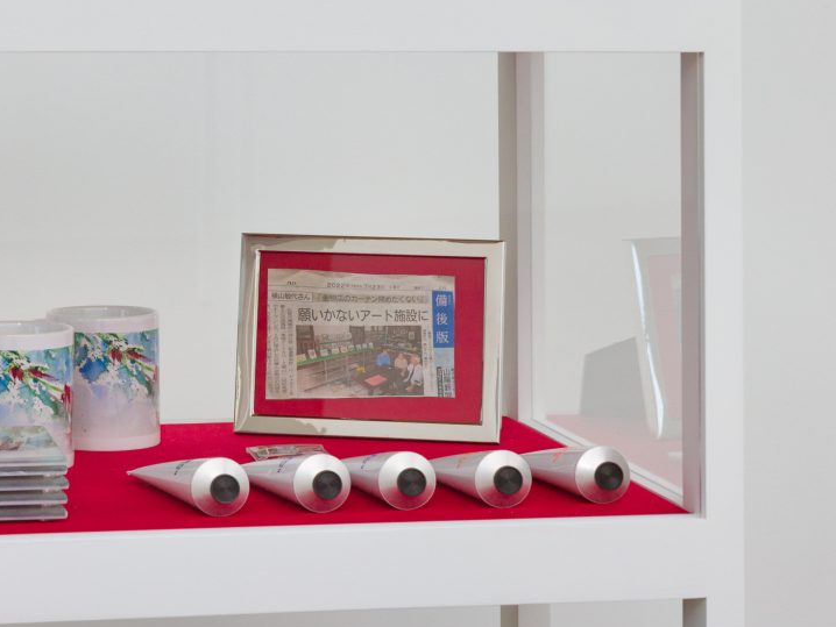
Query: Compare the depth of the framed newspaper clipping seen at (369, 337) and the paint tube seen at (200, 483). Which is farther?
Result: The farther one is the framed newspaper clipping.
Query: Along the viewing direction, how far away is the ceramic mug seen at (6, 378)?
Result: That's 1.81 meters.
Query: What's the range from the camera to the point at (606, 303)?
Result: Its depth is about 1.81 meters.
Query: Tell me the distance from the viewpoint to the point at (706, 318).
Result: That's 1.66 meters.
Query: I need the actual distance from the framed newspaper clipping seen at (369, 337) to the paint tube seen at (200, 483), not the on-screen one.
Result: Roughly 0.30 meters in a straight line.
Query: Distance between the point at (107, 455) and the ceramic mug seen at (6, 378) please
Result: They're about 0.11 meters apart.
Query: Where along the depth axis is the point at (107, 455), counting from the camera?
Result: Somewhere near 1.87 meters.
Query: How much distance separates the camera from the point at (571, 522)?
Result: Roughly 1.67 meters from the viewpoint.
